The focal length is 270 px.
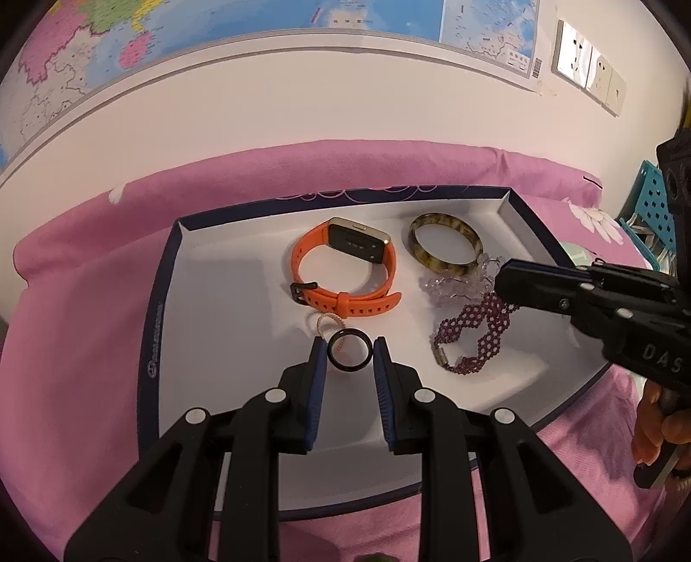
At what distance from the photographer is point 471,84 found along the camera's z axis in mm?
203

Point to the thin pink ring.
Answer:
[327,324]

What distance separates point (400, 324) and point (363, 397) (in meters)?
0.049

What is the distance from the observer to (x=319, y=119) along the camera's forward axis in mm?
213

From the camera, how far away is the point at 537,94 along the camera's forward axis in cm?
20.9

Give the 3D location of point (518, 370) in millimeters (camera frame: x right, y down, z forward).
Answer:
(108, 58, 137)

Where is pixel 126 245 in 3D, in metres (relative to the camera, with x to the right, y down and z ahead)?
(-0.196, -0.029, 0.173)

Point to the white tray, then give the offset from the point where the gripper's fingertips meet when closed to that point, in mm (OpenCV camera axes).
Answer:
[242, 277], offset (-70, -36, 36)

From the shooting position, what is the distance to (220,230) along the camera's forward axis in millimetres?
178

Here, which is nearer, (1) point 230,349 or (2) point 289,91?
(1) point 230,349

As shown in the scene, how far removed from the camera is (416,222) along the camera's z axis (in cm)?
19.8

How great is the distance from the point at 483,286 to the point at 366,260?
82mm

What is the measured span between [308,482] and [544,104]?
0.446m

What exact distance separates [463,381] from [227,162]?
0.251 meters

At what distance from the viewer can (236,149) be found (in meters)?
0.213

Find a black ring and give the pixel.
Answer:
(349, 355)

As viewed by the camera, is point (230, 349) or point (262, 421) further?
point (230, 349)

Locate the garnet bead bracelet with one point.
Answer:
(471,340)

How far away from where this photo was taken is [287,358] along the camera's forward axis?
137mm

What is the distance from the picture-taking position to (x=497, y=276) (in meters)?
0.120

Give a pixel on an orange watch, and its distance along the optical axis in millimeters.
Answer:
(346, 270), 176 millimeters

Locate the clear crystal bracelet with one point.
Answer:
(458,283)

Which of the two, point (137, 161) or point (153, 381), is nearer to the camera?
point (153, 381)
